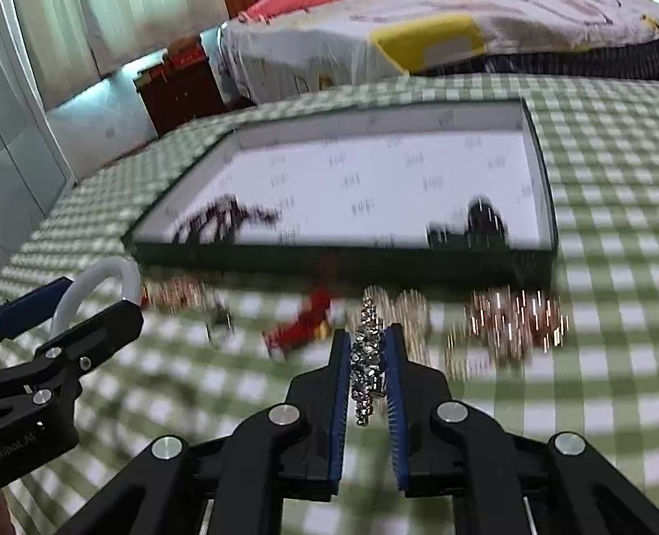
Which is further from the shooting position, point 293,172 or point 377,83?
point 377,83

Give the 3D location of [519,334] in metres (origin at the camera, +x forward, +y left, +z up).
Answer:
(0.163, -0.089, -0.033)

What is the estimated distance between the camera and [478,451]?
0.060m

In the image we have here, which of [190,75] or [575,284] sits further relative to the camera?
[190,75]

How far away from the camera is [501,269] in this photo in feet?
0.624

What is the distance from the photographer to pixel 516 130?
1.041 ft

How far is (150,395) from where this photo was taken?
0.695ft

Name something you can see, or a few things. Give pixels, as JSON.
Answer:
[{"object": "sparkly chain", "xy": [367, 360]}]

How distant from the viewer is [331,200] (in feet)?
1.019

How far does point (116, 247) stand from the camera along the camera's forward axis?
36.9 cm

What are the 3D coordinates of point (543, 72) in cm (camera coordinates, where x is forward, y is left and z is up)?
(64.9, -45.4, 41.9)

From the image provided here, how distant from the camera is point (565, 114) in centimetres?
32.3

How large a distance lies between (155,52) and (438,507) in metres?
2.653

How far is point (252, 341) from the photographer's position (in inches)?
8.83

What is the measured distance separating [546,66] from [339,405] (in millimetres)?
859

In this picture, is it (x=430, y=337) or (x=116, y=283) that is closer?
(x=430, y=337)

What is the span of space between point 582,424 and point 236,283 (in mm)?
230

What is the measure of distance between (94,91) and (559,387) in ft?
9.130
